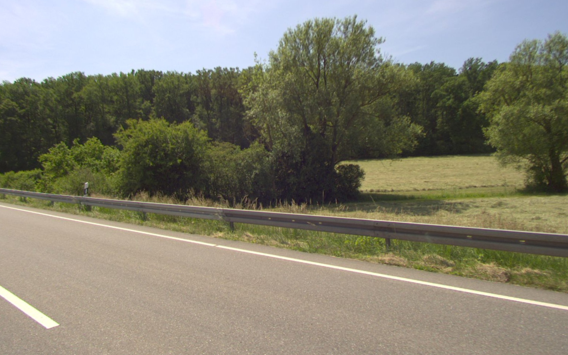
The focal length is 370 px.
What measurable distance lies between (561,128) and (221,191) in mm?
28342

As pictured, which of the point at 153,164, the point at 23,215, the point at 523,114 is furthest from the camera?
the point at 523,114

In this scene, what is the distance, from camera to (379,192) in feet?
115

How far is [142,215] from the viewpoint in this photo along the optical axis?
11.7 meters

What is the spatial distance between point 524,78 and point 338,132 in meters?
15.8

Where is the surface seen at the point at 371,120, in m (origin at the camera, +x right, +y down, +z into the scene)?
(7.36, -4.70, 32.43)

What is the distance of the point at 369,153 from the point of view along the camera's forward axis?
29.9 meters

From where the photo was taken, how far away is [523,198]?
27.8 m

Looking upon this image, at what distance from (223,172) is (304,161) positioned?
22.0 feet

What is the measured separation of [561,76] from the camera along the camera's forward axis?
3274 centimetres

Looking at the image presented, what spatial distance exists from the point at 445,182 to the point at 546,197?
17.3 m

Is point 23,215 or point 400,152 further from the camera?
point 400,152

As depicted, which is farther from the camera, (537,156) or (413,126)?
(537,156)

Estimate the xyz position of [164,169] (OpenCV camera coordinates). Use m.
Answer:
(-7.90, -0.50, 23.92)

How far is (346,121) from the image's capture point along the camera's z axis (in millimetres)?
29649

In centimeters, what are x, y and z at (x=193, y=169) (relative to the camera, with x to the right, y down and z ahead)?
(-662, -53, 2660)

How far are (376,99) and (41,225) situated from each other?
2272 cm

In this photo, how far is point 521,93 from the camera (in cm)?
3192

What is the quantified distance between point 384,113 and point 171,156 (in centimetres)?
1559

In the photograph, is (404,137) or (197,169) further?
(404,137)

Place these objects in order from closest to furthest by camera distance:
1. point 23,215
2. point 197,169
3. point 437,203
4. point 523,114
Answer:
point 23,215 → point 437,203 → point 197,169 → point 523,114

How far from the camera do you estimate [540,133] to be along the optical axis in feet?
105

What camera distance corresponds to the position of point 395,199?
3052cm
